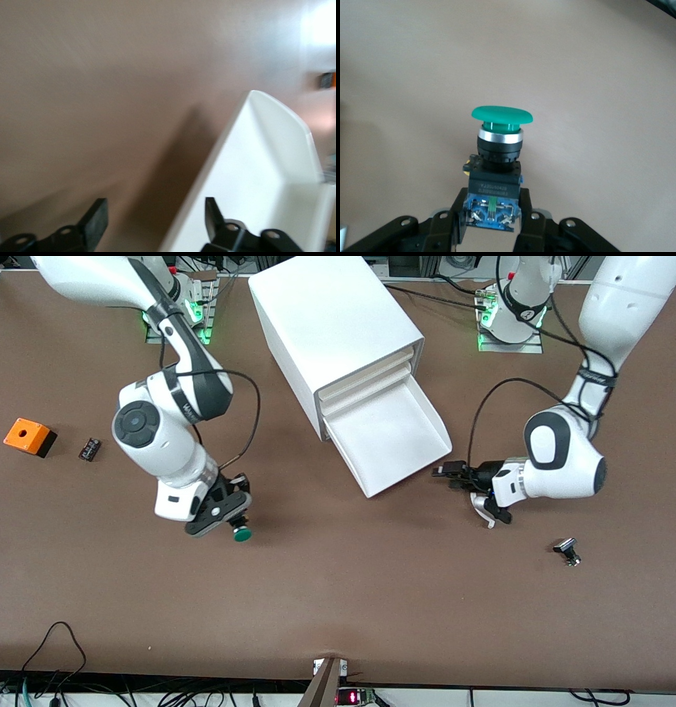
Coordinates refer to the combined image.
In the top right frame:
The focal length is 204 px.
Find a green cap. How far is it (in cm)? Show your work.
Location: (501, 114)
Edges: (477, 118), (532, 121)
Size in the image = sqrt((532 - 477)^2 + (121 - 118)^2) = 55 px
True size ≈ 3.4 cm
Depth = focal length * true size / size in the image = 204 * 3.4 / 55 = 12.6 cm
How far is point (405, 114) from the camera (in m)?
0.345
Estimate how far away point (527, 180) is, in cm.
33.1
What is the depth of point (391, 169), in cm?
34.3
